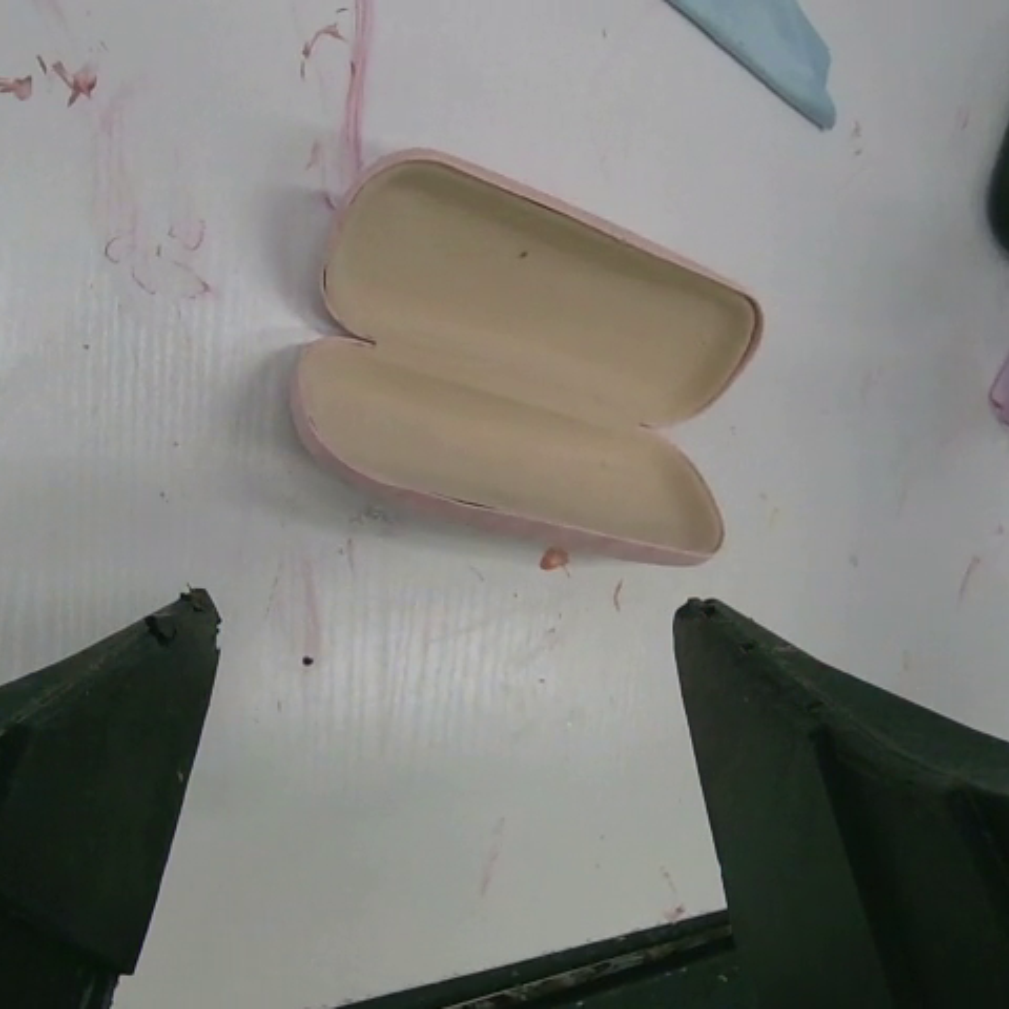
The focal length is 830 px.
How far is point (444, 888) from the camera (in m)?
0.297
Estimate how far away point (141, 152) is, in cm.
22.9
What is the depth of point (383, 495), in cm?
22.5
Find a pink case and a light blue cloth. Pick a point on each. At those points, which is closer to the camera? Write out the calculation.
Pink case: at (524, 341), depth: about 28.8 cm
Light blue cloth: at (770, 36), depth: about 33.5 cm
Comparison: 28.8 < 33.5
Answer: pink case
